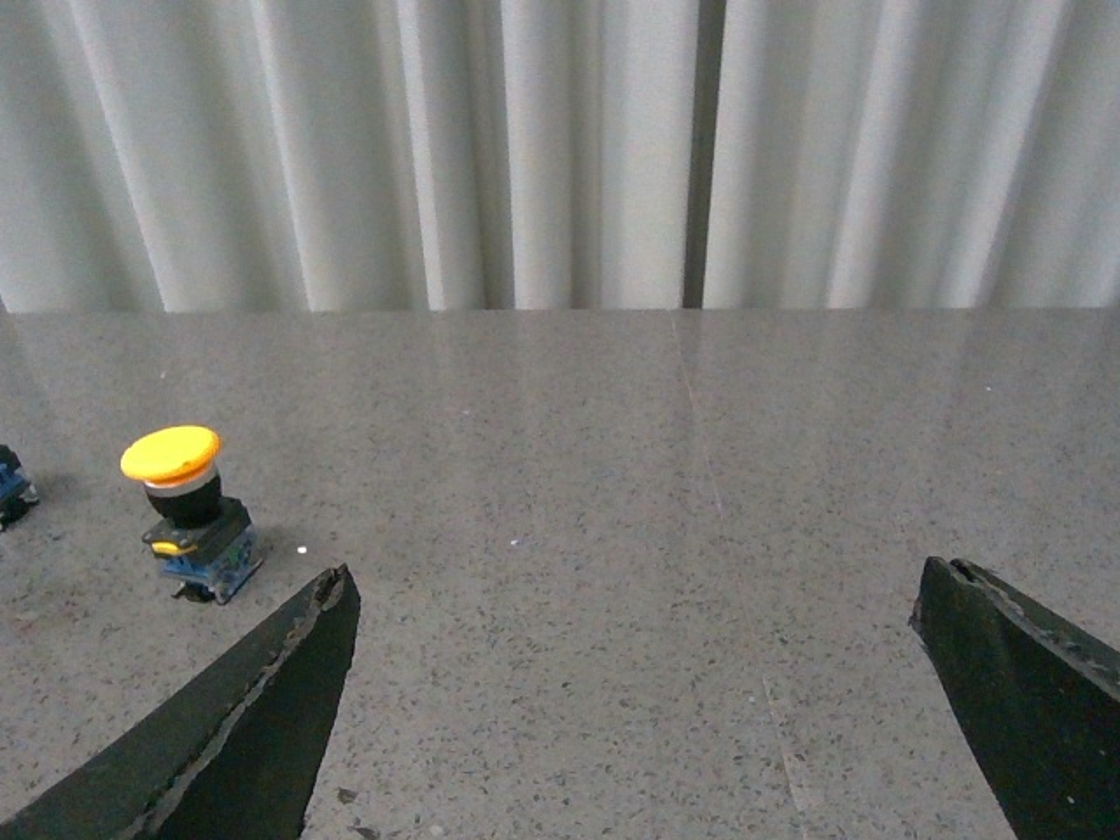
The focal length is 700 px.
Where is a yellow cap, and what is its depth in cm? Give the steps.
Pixel: (177, 454)
Edges: (125, 454), (216, 454)
Size in pixels = 216 − 125 = 91 px
Real size ≈ 3.6 cm
Distance = focal length × real size ÷ size in pixels = 700 × 3.6 ÷ 91 = 27.7 cm
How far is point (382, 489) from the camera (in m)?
0.40
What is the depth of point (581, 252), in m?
0.67
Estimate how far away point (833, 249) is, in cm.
64.6
